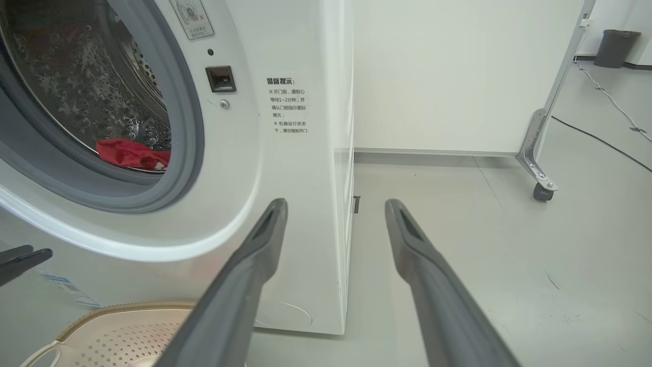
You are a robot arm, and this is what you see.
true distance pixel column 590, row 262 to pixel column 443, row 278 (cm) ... 79
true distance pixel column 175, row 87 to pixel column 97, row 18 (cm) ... 52
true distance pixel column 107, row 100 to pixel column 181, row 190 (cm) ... 43
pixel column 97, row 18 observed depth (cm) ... 50
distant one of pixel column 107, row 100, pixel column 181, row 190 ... pixel column 107, row 100
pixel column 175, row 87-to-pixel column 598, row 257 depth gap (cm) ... 36
